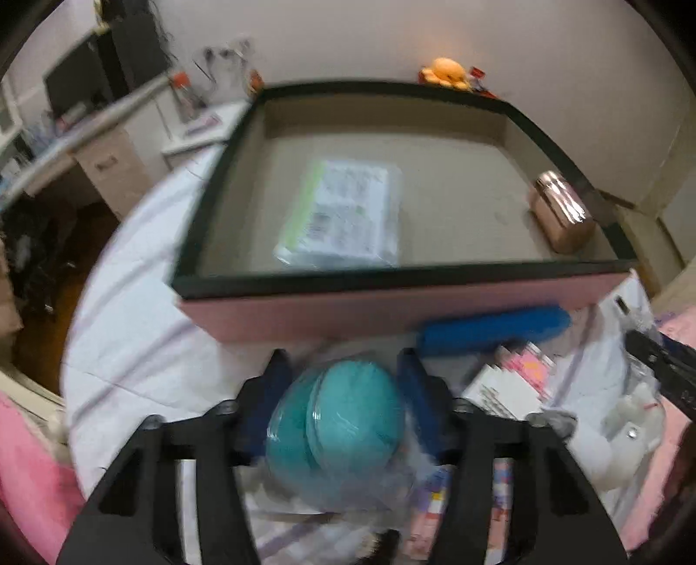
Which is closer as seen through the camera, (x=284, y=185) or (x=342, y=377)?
(x=342, y=377)

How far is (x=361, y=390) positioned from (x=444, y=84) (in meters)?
1.166

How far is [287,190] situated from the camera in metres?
0.195

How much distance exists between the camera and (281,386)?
9.9cm

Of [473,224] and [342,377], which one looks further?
[473,224]

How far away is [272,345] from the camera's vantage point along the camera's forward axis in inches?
5.36

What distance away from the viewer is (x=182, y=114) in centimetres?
87.1

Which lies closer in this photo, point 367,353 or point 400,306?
point 400,306

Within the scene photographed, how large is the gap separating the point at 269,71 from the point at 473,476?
1.341 m

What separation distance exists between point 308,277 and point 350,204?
0.063m

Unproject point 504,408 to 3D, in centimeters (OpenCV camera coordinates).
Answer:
(7.3, 5.5, 9.5)

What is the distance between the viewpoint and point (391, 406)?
0.301ft

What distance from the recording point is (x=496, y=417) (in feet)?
0.223

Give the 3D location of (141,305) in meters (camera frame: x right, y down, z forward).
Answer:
(-0.138, 0.014, 0.148)

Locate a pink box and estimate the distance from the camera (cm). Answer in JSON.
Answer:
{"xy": [305, 313], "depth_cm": 11.2}

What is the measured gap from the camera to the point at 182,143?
820 mm

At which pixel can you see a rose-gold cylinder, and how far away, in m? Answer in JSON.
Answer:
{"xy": [561, 208], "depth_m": 0.143}

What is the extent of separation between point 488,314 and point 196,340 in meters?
0.161

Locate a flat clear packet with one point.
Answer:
[343,213]

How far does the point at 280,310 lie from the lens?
0.108 m
